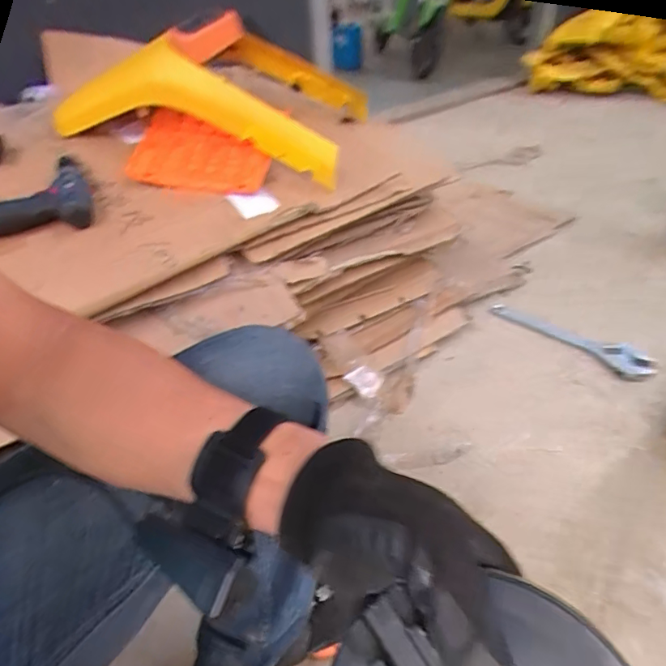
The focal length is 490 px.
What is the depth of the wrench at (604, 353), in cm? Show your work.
Edges: (495, 304), (644, 379)
True size parallel to the image plane: about 36.6 cm
Size in pixels = sqrt((644 - 495)^2 + (379 - 304)^2) = 167 px
Depth = focal length * true size / size in pixels = 490 * 36.6 / 167 = 107.4 cm
